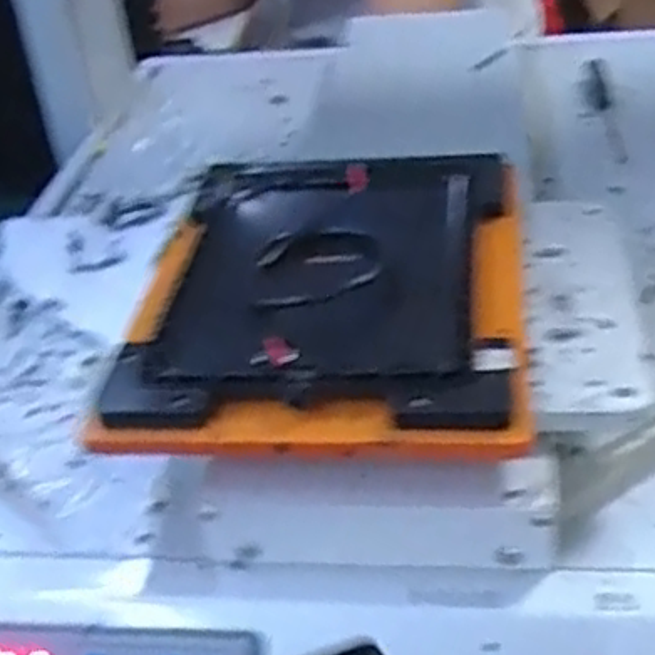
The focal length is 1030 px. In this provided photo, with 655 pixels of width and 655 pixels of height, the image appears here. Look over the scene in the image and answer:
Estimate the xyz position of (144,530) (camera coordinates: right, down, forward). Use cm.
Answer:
(-6.7, 7.5, 38.2)

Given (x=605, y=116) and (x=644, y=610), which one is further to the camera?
(x=605, y=116)

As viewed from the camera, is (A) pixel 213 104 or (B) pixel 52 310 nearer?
(B) pixel 52 310

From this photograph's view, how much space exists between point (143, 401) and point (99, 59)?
460 millimetres

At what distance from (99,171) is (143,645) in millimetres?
383

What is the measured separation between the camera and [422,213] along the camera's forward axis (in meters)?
0.443

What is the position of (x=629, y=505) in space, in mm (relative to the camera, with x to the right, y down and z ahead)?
(107, 63, 366)

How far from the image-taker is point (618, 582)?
13.29 inches

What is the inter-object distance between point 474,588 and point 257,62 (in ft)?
1.765

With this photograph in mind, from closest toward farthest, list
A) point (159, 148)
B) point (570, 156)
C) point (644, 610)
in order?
point (644, 610)
point (570, 156)
point (159, 148)

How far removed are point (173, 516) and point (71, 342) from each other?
0.140 metres

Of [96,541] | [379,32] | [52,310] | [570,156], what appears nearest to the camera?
[96,541]

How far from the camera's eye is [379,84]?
0.708m

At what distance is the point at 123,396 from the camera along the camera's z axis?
1.171ft

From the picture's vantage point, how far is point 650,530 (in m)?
0.357

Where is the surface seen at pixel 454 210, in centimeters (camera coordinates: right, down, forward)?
(5.4, -5.0, 43.8)

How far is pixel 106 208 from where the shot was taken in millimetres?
605

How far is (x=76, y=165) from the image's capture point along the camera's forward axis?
26.27 inches

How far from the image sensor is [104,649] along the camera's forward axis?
0.351 m

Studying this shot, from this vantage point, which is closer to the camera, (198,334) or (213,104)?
(198,334)

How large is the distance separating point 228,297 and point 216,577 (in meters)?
0.106

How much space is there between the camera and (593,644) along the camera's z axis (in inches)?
13.03

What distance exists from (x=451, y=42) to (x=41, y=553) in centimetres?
49.9
